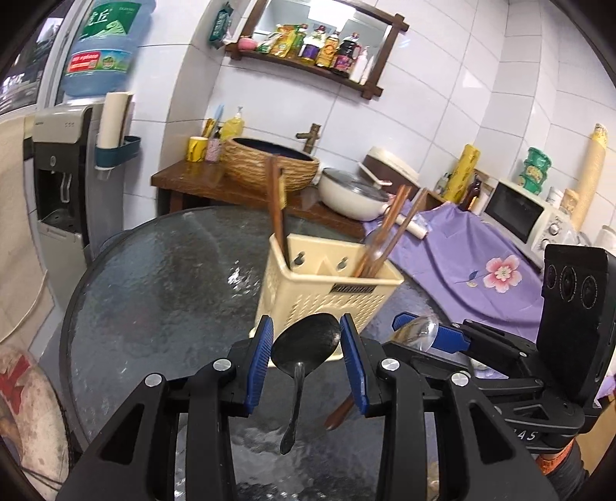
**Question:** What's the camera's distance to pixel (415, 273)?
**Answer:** 31.4 inches

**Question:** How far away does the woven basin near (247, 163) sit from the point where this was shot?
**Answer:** 28.4 inches

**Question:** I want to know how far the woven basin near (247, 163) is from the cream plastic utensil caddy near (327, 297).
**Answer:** 25.5 inches

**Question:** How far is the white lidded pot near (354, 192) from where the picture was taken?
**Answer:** 30.6 inches

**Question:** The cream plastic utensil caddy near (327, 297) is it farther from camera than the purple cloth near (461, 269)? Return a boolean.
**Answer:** false

